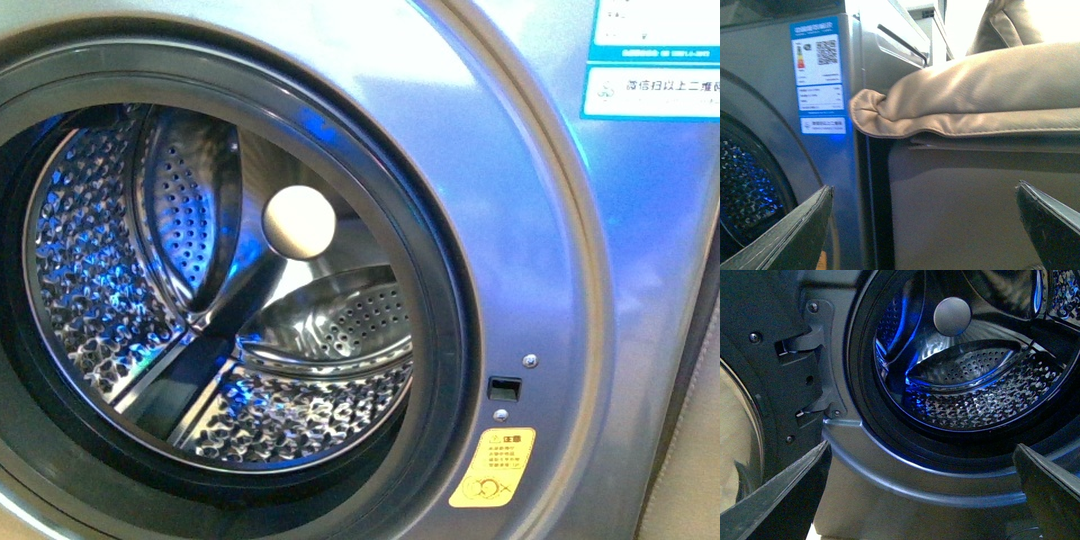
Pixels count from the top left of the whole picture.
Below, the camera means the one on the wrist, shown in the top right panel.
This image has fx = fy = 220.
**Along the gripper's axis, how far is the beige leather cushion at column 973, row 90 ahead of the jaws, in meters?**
approx. 0.152 meters

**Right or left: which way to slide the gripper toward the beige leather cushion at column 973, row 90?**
right

